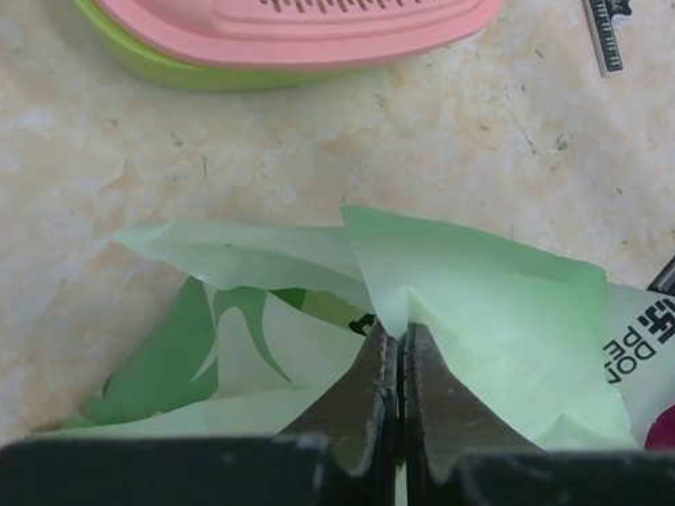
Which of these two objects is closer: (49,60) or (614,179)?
(49,60)

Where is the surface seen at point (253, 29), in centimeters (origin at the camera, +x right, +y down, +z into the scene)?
(-4.3, -11.6, 31.2)

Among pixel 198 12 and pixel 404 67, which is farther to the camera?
pixel 404 67

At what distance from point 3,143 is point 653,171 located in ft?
1.751

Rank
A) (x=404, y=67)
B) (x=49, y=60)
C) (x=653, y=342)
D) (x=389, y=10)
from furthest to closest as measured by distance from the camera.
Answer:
(x=404, y=67) → (x=49, y=60) → (x=389, y=10) → (x=653, y=342)

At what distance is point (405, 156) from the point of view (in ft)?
1.458

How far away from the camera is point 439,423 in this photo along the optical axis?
83mm

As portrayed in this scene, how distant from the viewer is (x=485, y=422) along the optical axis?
0.083m

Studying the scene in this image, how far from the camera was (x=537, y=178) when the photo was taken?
488mm

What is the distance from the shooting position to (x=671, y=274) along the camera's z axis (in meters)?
0.521

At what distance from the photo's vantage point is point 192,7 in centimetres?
29.4

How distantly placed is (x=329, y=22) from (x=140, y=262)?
0.582 ft

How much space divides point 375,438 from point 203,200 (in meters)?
0.323

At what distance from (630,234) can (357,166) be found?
274mm

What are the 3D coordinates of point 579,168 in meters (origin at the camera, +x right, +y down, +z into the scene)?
(0.218, -0.076, 0.509)

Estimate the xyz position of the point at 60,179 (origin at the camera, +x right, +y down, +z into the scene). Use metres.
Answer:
(-0.158, -0.042, 0.357)

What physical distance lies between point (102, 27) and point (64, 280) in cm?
13.9

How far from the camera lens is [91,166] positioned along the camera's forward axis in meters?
0.365

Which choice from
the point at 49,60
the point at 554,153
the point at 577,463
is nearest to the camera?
the point at 577,463

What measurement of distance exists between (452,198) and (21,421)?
0.315 meters

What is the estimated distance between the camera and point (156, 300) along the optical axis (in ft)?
1.185

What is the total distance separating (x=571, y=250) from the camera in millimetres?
485

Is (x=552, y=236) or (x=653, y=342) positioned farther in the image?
(x=552, y=236)
